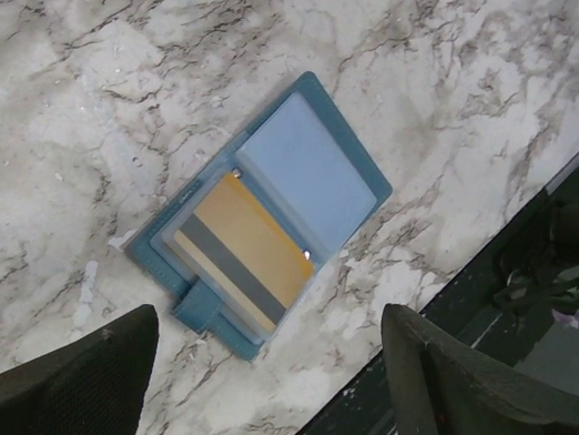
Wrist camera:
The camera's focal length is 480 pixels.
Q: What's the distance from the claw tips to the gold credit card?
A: 13.4 cm.
